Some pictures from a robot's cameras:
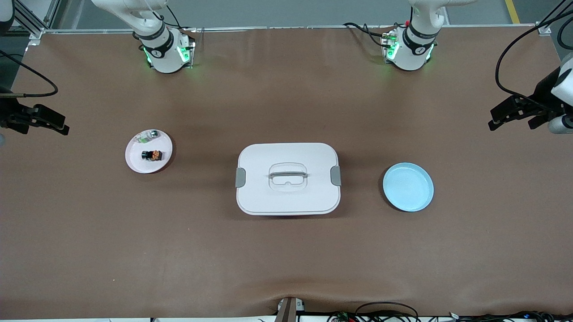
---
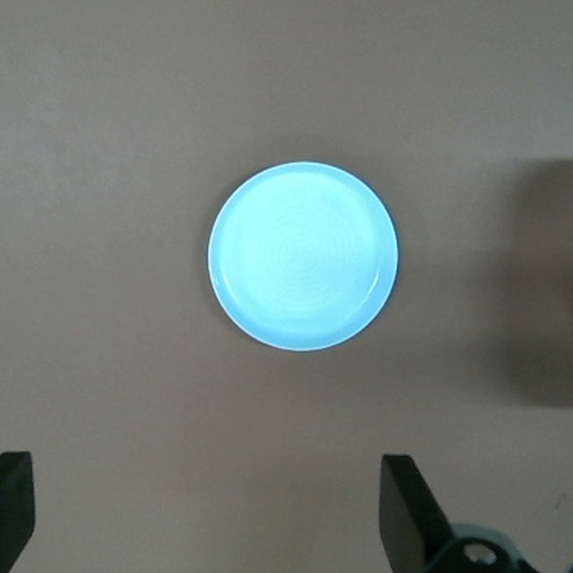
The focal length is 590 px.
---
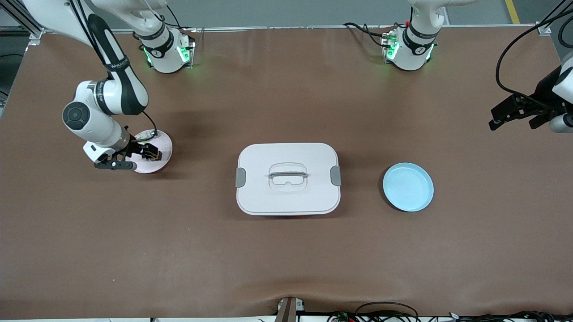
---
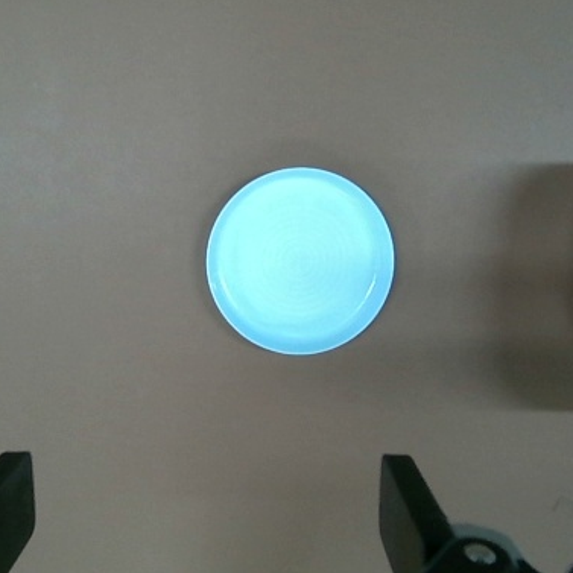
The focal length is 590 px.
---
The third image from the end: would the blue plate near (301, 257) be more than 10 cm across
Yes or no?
Yes.
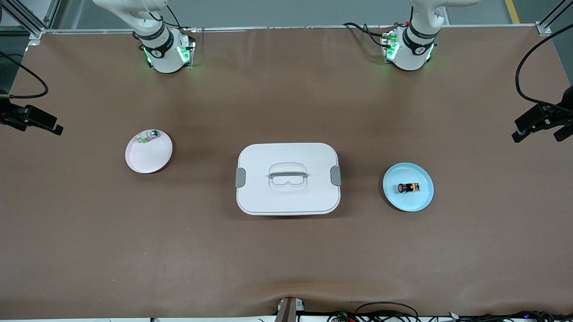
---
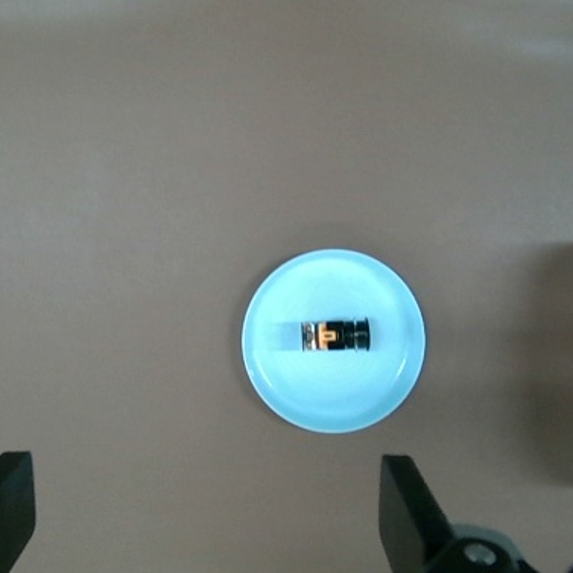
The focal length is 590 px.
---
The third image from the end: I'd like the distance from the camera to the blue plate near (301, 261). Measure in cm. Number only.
59.9
